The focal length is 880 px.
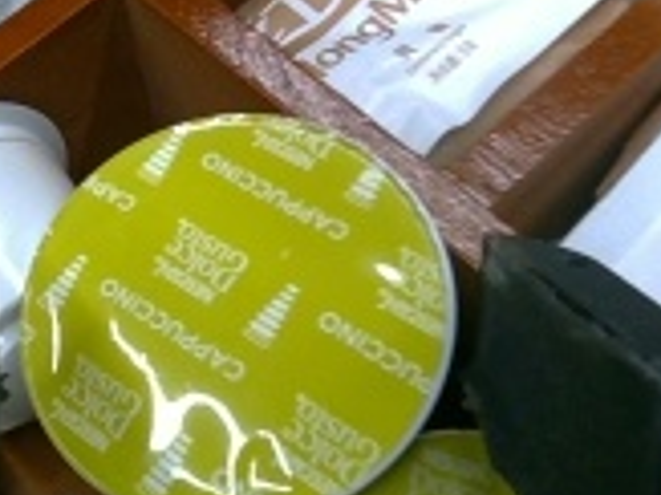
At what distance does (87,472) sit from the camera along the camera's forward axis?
0.10 meters

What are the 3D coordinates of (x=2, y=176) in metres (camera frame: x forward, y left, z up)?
(0.119, 0.046, 0.010)

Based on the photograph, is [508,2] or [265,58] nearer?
[265,58]

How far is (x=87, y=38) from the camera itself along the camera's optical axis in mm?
132

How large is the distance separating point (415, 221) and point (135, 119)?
0.207 feet

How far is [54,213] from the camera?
0.12 metres

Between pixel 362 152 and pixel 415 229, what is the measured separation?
0.01m

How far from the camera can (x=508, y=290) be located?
0.289ft

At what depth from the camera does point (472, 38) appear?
143 millimetres

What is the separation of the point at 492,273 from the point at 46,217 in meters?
0.06

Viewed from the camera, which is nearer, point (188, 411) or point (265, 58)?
point (188, 411)

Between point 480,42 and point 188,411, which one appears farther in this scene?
point 480,42

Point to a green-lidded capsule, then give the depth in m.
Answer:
(237,318), 0.105 m

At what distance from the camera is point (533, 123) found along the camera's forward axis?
0.12 m

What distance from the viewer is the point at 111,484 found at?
0.10 m

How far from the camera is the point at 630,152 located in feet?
0.42

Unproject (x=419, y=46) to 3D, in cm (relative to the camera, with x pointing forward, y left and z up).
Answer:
(14.2, -1.3, 3.1)
